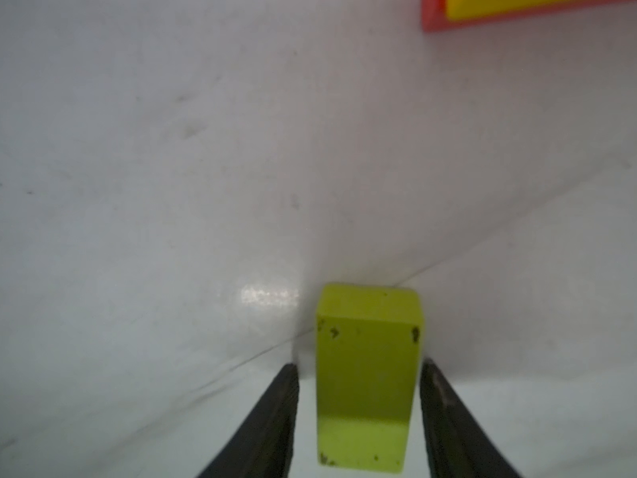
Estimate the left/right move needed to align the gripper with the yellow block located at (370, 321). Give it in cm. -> right: 0.5
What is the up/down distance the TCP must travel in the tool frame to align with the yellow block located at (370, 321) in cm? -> up: 3.3
